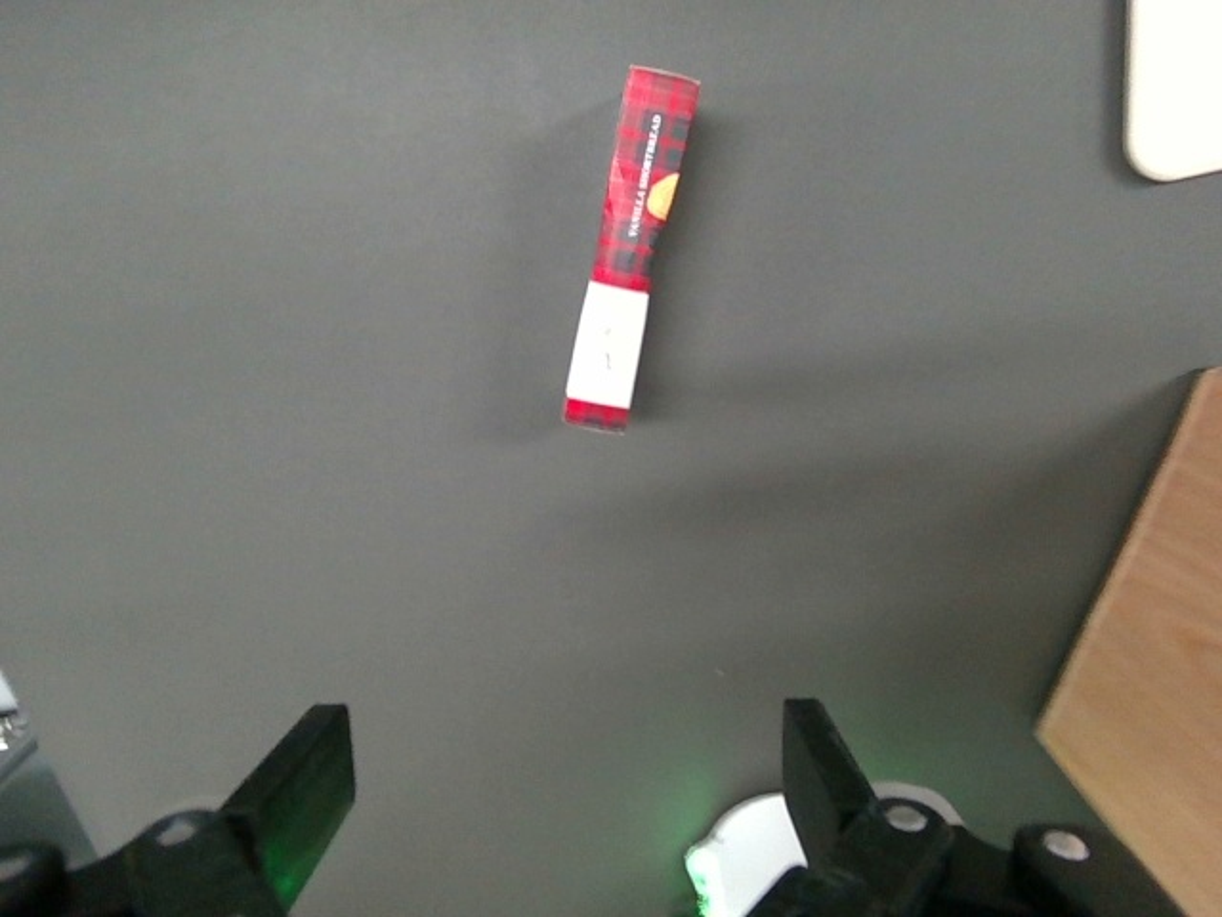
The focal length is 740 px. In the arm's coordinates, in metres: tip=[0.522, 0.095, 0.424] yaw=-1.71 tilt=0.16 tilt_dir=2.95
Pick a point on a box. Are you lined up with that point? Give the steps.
Box: pixel (627, 251)
Going straight down, the gripper lands at: (597, 388)
Offset right in the image ≈ 0.020 m
Offset up in the image ≈ 0.084 m
Image right, in the arm's axes = (cos(yaw), sin(yaw)) = (cos(-1.71), sin(-1.71)) = (-0.139, -0.990)
Image up, in the arm's axes = (-sin(yaw), cos(yaw)) = (0.990, -0.139)
Move = offset right · image right + offset up · image up = 0.020 · (-0.139, -0.990) + 0.084 · (0.990, -0.139) = (0.080, -0.031) m
Goal = tip + move = (0.522, 0.095) + (0.080, -0.031) = (0.602, 0.064) m
Distance to move = √(0.080² + (-0.031)²) = 0.086 m
Lined up (within 0.02 m)? 0.086 ≥ 0.02, so no
